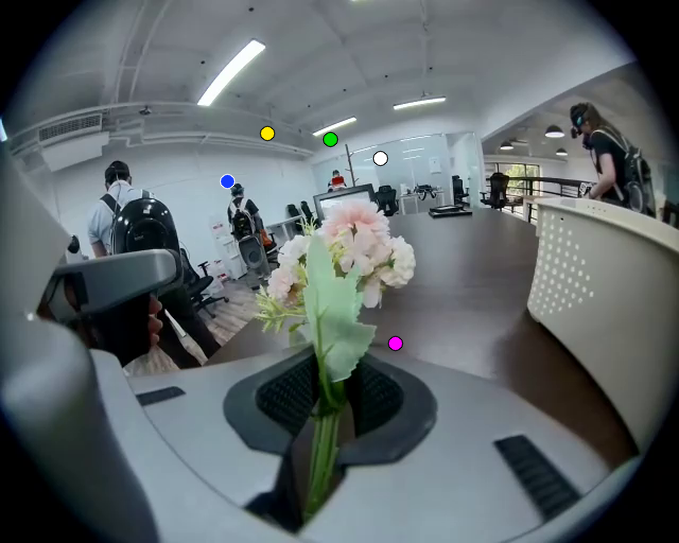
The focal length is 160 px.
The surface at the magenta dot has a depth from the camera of 0.18 metres.
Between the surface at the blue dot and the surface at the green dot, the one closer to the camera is the surface at the blue dot.
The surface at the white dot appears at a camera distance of 4.10 metres.
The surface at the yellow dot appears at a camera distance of 3.25 metres.
